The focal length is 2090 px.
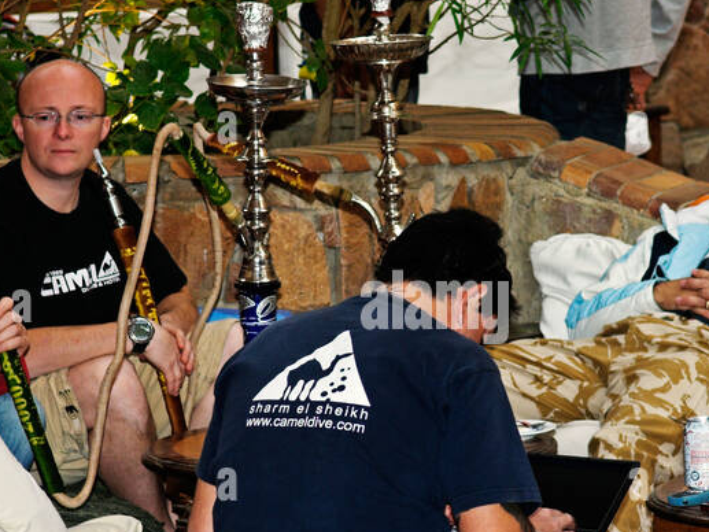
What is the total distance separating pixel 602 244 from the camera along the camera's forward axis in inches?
238

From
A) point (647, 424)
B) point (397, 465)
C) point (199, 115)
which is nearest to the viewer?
point (397, 465)

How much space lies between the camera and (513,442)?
131 inches

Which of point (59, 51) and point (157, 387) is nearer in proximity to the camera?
point (157, 387)

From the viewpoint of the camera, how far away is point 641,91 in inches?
301

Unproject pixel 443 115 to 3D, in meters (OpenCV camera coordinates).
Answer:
(0.30, -0.50, 7.00)

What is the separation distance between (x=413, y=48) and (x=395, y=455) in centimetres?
196

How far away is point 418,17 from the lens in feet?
21.7

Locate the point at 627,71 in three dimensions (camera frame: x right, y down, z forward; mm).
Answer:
(975, -693, 7485)

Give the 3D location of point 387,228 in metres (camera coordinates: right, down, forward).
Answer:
(0.08, -0.09, 5.14)

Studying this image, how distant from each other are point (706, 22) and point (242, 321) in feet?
13.7

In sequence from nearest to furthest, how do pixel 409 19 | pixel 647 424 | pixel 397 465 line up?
pixel 397 465 < pixel 647 424 < pixel 409 19

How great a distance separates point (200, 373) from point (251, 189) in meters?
0.59

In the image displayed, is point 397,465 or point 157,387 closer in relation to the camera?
point 397,465

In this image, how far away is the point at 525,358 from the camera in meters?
5.22

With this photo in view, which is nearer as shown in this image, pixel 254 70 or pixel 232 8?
pixel 254 70

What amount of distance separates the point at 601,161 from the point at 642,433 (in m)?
1.78

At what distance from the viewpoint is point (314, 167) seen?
5.89m

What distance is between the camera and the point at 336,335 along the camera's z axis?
11.1 ft

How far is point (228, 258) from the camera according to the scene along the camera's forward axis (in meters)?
5.86

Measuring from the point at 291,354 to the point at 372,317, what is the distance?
0.15 m

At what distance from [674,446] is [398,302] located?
153 centimetres

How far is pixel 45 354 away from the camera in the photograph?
4.90 metres
